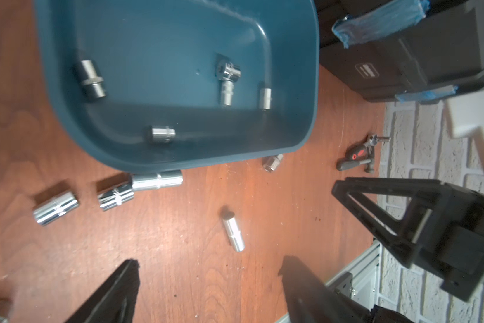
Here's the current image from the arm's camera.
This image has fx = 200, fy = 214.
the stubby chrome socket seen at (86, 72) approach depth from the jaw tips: 9.1 centimetres
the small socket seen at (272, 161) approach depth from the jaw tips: 17.7 centimetres
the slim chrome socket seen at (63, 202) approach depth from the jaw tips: 5.0 centimetres
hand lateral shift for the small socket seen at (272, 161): 8.3 centimetres right
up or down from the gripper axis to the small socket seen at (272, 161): down
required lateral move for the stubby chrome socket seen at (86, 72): left
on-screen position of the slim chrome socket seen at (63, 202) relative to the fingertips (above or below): above
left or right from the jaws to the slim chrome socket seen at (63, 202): left
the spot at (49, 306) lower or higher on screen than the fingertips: lower
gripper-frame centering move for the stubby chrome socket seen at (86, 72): 9.3 centimetres left, 7.0 centimetres up
